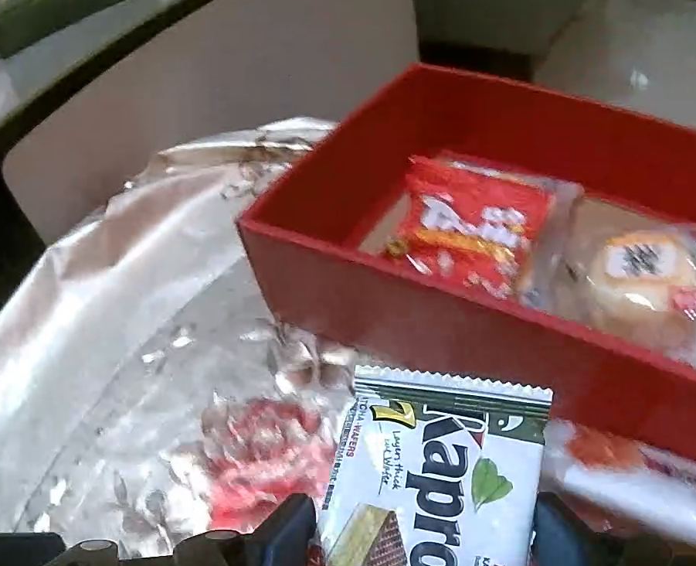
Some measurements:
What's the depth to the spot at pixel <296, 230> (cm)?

Close to 31.3 cm.

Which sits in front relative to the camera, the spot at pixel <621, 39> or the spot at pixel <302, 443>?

The spot at pixel <302, 443> is closer to the camera.

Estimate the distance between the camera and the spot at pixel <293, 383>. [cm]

Its depth is about 29.1 cm.

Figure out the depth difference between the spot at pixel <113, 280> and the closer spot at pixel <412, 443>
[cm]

It's 23.4 cm deeper.

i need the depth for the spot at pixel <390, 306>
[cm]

Its depth is about 25.4 cm.

